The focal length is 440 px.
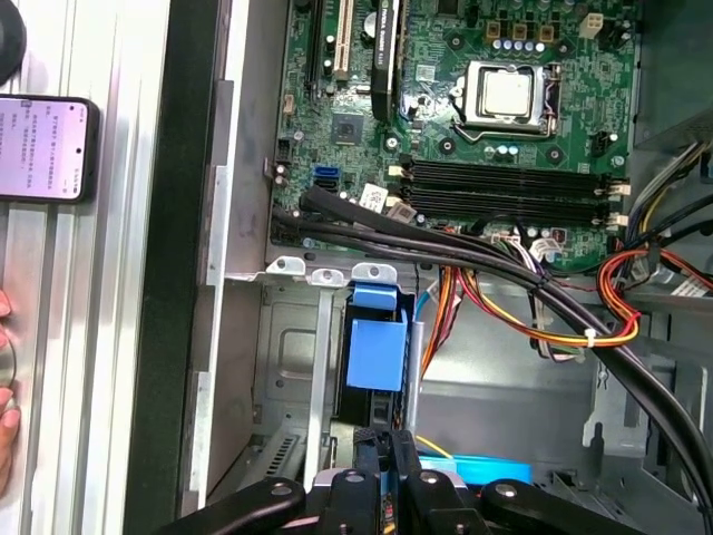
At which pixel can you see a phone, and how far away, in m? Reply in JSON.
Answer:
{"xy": [46, 149], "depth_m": 0.327}

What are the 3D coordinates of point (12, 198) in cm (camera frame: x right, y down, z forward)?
(-26.1, -5.6, 33.0)

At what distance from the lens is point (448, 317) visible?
25.4 cm

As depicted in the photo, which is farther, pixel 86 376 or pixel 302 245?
pixel 86 376

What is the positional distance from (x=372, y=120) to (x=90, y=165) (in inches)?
8.48

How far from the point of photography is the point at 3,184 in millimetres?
329

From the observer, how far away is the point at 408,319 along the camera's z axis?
18.2 cm

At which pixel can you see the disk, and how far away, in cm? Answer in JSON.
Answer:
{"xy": [378, 344], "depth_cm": 16.9}

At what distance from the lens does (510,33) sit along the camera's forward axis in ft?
1.01

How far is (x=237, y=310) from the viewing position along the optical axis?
10.56 inches

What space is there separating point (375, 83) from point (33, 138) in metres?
0.27

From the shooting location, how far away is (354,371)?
0.552 ft

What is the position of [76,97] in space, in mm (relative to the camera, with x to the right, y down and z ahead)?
(-210, -132, 327)

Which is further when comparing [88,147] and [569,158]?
[88,147]

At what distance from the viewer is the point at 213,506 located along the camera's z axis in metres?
0.10

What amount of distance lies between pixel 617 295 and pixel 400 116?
0.19 metres

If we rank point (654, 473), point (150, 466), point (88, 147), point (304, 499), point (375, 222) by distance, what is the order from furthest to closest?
1. point (88, 147)
2. point (654, 473)
3. point (375, 222)
4. point (150, 466)
5. point (304, 499)

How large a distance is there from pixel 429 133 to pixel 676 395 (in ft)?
0.82

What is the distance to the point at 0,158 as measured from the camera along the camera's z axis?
32.9 cm
